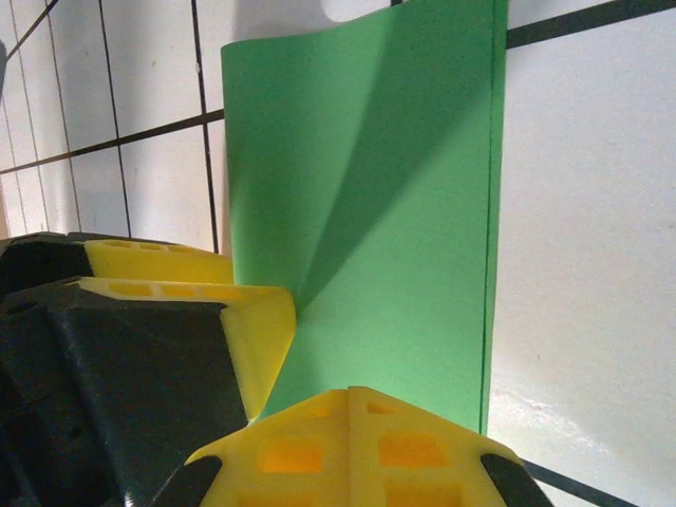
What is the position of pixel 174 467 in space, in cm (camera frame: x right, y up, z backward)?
(-4.1, -5.3, -10.5)

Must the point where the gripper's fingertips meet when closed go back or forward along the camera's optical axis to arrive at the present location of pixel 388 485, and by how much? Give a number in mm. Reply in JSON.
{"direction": "back", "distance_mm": 36}

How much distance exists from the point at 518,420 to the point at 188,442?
0.082 m

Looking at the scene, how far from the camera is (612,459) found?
0.088m

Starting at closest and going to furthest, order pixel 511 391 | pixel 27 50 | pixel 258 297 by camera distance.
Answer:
1. pixel 511 391
2. pixel 258 297
3. pixel 27 50

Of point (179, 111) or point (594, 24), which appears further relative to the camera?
point (179, 111)

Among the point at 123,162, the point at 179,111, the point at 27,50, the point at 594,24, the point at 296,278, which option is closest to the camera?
the point at 594,24

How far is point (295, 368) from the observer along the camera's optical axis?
0.158m

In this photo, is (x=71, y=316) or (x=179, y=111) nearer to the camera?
(x=71, y=316)

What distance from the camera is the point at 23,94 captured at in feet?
1.239

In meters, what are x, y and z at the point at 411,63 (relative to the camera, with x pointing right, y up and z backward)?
(0.019, 0.050, -0.106)

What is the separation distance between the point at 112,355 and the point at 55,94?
1.014ft

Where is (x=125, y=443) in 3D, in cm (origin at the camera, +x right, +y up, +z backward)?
(-5.0, -4.4, -9.8)

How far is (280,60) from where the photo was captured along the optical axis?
0.451 feet

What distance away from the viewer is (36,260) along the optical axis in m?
0.137

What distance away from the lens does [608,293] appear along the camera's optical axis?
0.276 ft

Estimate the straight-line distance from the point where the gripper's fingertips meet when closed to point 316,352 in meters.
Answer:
0.057

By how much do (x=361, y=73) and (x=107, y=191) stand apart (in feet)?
0.719

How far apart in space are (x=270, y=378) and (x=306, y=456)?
5.3 centimetres

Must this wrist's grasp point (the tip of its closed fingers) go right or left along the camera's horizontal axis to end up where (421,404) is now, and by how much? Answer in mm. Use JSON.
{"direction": "right", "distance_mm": 22}

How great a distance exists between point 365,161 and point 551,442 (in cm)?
8.6

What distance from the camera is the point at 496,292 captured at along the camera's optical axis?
100 mm

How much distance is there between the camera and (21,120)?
0.396 m

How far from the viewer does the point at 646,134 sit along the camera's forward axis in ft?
0.249

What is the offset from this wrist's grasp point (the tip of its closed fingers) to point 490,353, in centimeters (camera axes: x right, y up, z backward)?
(3.6, 1.1, -1.1)

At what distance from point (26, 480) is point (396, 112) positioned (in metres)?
0.125

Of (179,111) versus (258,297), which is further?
(179,111)
